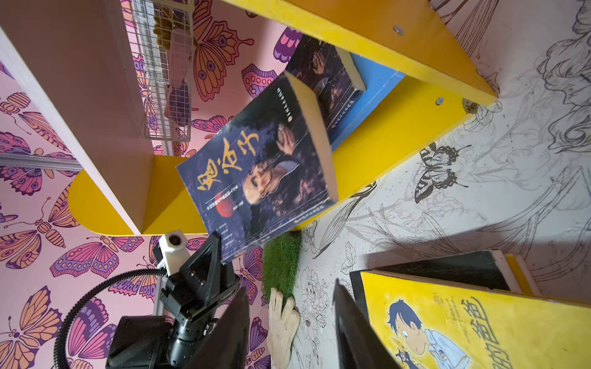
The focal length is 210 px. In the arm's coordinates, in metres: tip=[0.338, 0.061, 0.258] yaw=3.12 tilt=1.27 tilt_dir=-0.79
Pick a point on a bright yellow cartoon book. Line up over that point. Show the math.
Bright yellow cartoon book: at (442, 324)
Going straight down, the gripper lands at: (537, 266)
Gap right in the picture ~ -0.064 m
Gap up in the picture ~ -0.058 m
Picture right, in the arm's axes = (cos(yaw), sin(yaw)) = (cos(3.12), sin(3.12)) = (-1.000, 0.022)
Picture up, in the arm's axes = (-sin(yaw), cos(yaw)) = (-0.022, -1.000)
Move = gap right * picture right + gap up * picture up = -0.064 * (-1.000, 0.022) + (-0.058) * (-0.022, -1.000) = (0.065, 0.057) m
New position = tip + move = (0.338, 0.061) + (0.065, 0.057) = (0.403, 0.118) m
Length of the move = sqrt(0.065**2 + 0.057**2) = 0.086 m
Lined up before the move (within 0.02 m)? 0.086 >= 0.02, so no
